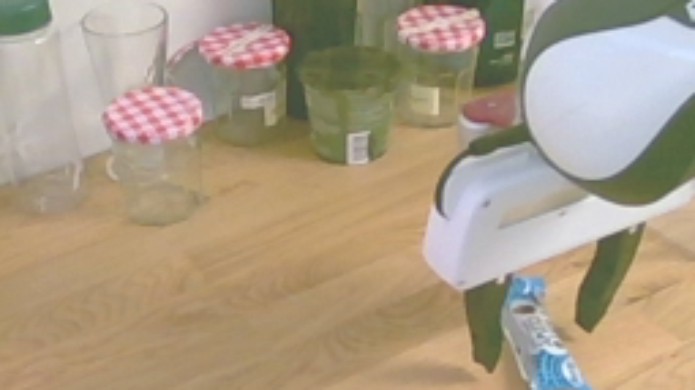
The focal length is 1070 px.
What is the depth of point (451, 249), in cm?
62.8
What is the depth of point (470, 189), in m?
0.610
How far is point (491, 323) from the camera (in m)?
0.692
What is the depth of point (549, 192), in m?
0.634
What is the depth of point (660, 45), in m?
0.430
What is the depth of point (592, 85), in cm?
45.5
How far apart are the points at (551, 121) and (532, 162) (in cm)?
14.6
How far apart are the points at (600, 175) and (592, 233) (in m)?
0.212
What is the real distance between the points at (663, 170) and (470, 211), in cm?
16.2
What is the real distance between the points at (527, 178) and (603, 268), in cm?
14.7
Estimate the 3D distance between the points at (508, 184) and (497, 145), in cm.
2.3
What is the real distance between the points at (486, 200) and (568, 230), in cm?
8.3
